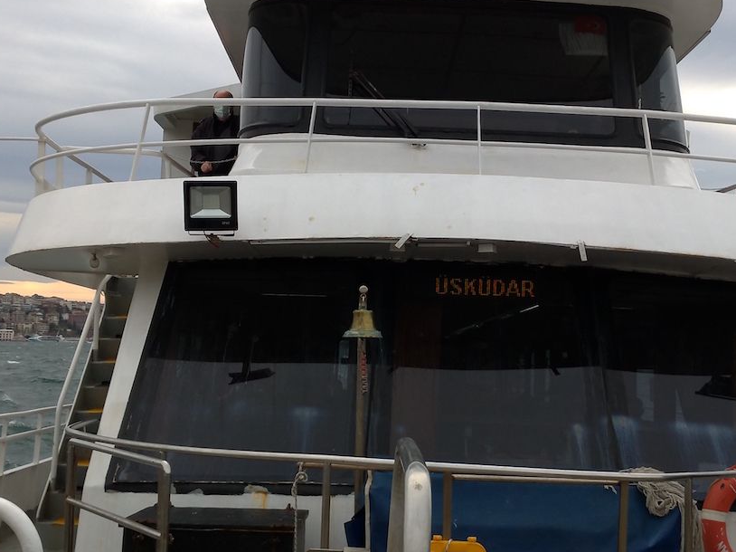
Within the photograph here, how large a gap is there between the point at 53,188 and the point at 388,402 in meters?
3.23

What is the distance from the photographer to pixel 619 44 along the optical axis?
24.8ft

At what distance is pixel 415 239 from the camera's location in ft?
19.0

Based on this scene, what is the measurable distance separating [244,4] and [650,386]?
4.33 m

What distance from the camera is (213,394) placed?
20.6 feet

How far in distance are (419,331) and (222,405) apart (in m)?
1.25

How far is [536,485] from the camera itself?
4809 millimetres

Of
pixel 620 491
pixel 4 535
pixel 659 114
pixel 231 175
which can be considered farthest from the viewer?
pixel 4 535

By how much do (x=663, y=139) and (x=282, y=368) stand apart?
328 cm

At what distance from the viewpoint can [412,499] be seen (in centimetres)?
251

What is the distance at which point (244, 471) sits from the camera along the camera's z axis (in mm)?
5914

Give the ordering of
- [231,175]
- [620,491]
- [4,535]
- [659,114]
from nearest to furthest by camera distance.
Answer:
[620,491], [659,114], [231,175], [4,535]

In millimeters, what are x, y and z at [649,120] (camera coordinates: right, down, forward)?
(2036, -1122, 7370)

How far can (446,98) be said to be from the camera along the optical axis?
7392 millimetres

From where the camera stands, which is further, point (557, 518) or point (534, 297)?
point (534, 297)

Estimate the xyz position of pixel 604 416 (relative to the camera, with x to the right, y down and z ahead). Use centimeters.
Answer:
(138, 82, 598)

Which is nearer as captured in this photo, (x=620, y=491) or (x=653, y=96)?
(x=620, y=491)

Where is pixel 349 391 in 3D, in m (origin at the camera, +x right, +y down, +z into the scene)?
(-0.11, 0.68, 6.14)

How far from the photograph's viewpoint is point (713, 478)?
199 inches

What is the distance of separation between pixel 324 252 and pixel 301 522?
5.95 feet

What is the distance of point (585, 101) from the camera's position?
7391 mm

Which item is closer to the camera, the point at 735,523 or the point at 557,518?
the point at 557,518

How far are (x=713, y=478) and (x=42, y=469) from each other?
7.66 meters
